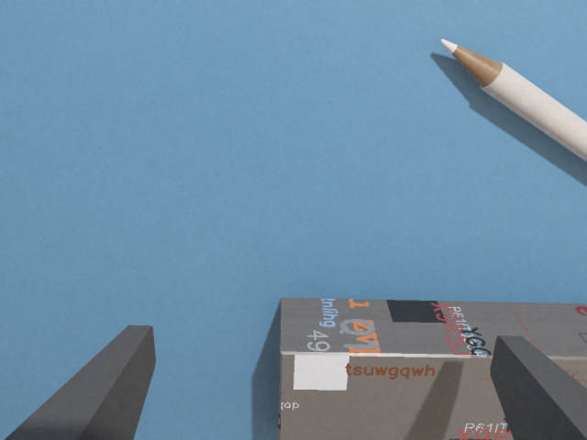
Which ways, and how much each, should the gripper shift so its fingertips land on the pen? [cm] Return JSON. Positive means right and up and forward.
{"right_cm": 6.9, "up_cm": 6.9, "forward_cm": 4.8}
Hand frame: the box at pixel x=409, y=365's up/down offset from the tool axis? [cm] Return JSON. Count up as positive.
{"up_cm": -2.4}
Gripper needs to face the spot at pixel x=95, y=177. What's the shift across and up/down? [cm] Return JSON. Count right and up as positive.
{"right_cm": -8.6, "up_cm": 3.7}
whats the distance to the spot at pixel x=107, y=330 from the gripper fingers
[cm] Return JSON.
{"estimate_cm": 11.4}
quick check: the box left or right of the tool tip
Return JSON.
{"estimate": "right"}
how far do I still have to push forward to be even with the box
[cm] Return JSON.
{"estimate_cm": 2.4}
